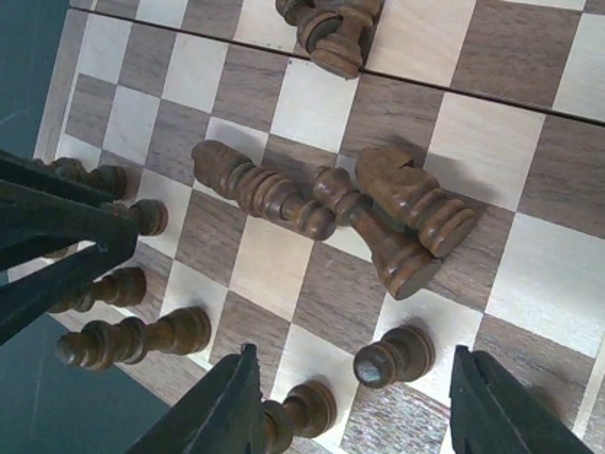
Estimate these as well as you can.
Can you estimate how far the spot at (440,122) is from the spot at (433,197) (cm)? Just the number.
2.7
Find the distance between the spot at (482,311) and the camera. (in cm) Just the number.
16.0
How far is the spot at (3,119) from where the picture was taken (cm)? Just the number.
35.6
The spot at (572,183) and the spot at (132,369): how much farther off is the second one (cm)? Just the number.
10.1
Tell me how far into the scene the spot at (433,197) sits, measured from the camera. (in cm) Just the number.
15.4
